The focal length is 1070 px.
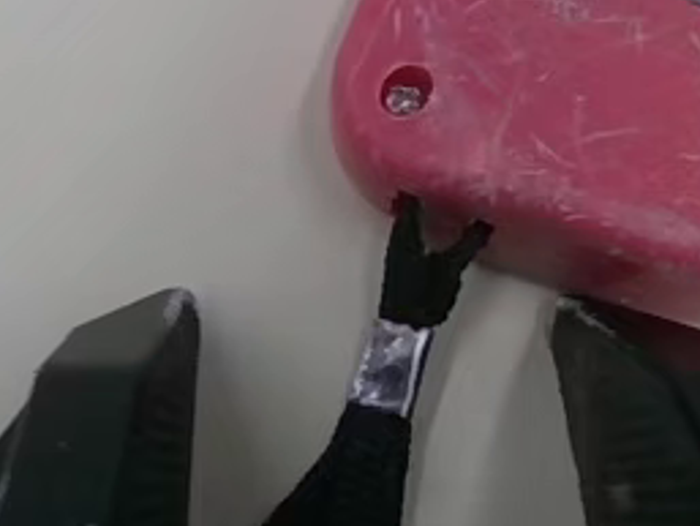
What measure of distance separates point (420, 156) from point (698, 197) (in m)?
0.025

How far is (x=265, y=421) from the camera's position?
0.331ft

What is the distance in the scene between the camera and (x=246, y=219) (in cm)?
10.9

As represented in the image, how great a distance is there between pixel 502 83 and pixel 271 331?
0.032 meters

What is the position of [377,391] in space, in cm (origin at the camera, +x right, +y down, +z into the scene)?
(0.2, 1.1, 9.6)

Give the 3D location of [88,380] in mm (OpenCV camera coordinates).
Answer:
(-20, 9, 80)

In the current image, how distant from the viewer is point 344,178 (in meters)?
0.111

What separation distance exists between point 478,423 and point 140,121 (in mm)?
47

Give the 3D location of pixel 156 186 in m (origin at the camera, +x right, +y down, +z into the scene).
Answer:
(-0.020, -0.008, 0.110)

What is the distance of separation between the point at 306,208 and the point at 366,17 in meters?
0.021

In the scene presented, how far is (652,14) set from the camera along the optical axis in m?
0.102

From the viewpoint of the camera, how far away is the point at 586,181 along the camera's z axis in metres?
0.095

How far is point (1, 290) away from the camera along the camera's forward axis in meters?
0.106

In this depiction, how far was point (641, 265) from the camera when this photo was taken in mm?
96

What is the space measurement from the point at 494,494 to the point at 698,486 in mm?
28

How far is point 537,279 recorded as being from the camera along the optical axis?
107mm

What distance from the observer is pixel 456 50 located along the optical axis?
0.100 meters
